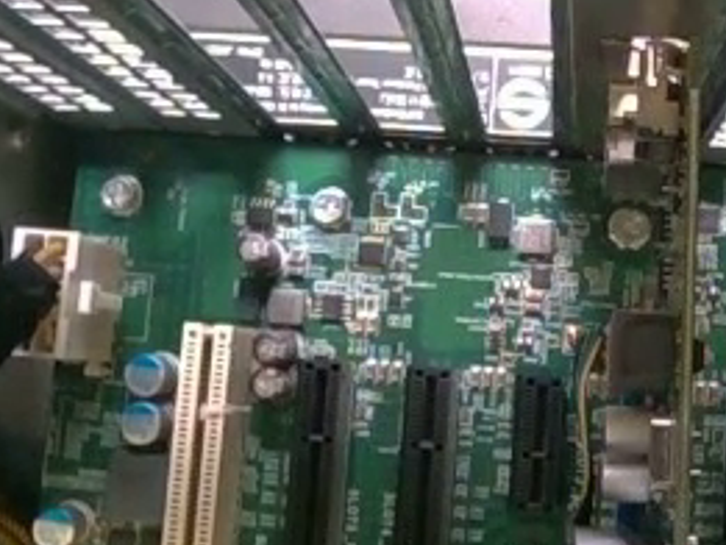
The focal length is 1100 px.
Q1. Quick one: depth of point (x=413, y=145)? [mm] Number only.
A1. 218

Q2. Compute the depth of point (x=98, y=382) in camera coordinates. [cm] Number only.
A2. 22

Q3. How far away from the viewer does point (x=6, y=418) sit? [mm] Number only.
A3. 213

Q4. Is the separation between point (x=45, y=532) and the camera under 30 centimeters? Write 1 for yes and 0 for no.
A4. 1

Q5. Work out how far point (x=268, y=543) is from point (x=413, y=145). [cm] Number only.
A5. 8

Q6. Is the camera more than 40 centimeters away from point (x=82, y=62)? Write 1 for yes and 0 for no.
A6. 0

